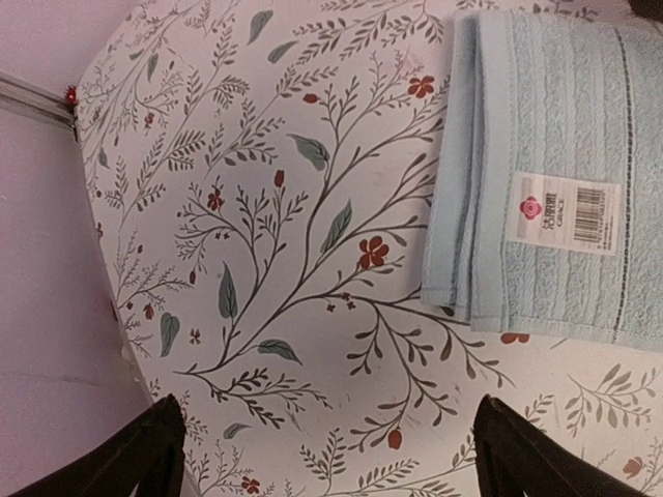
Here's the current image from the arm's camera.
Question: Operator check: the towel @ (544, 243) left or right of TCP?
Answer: right

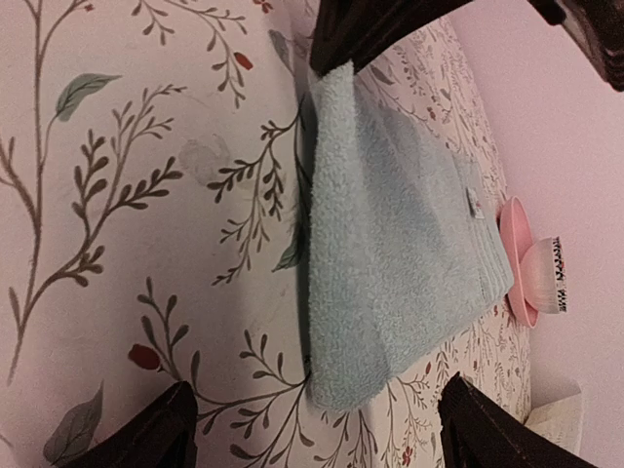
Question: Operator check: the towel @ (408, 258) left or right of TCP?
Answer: right

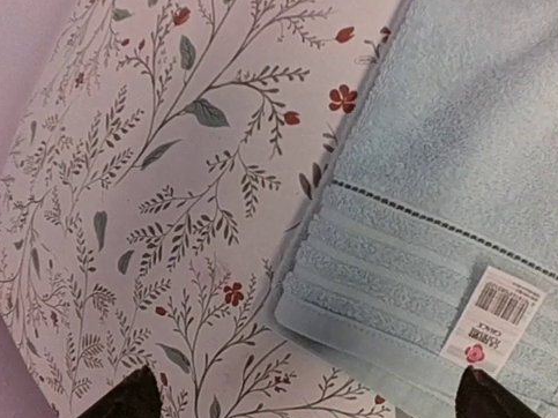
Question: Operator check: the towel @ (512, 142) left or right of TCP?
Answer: right

